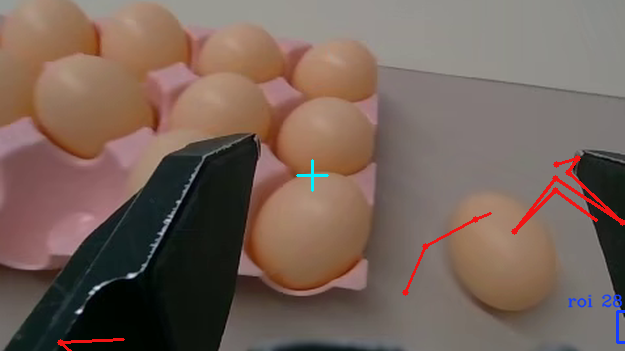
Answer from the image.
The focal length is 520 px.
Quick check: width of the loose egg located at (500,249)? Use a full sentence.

A gripper closing on the loose egg located at (500,249) needs an opening of about 4.8 centimetres.

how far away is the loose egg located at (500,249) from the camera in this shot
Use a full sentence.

The estimated depth of the loose egg located at (500,249) from the camera is 18.9 centimetres.

